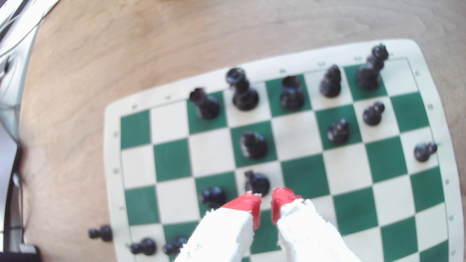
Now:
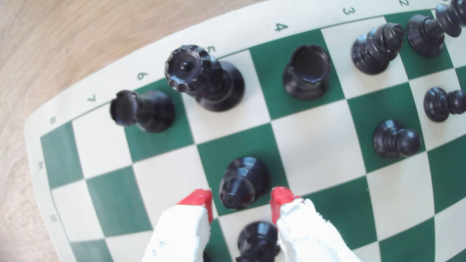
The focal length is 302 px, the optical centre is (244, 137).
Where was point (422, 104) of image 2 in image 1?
[361, 116]
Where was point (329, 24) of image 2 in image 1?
[309, 71]
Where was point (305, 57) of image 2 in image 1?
[288, 81]
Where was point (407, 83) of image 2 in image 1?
[352, 104]
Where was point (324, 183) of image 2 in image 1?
[297, 154]
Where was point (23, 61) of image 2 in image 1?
[109, 66]
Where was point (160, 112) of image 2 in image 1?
[212, 108]
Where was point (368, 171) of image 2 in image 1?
[323, 150]
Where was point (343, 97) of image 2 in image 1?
[311, 109]
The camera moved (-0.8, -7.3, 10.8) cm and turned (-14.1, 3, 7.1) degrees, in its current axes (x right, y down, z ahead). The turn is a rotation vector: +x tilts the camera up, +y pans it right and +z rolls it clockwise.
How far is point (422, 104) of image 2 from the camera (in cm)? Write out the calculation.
Same point in image 1: (361, 116)
Lens distortion: too large to triangulate
Estimated depth ≈ 12.7 cm
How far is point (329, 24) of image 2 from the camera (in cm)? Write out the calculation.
Same point in image 1: (309, 71)
Lens distortion: too large to triangulate
Estimated depth ≈ 13.4 cm
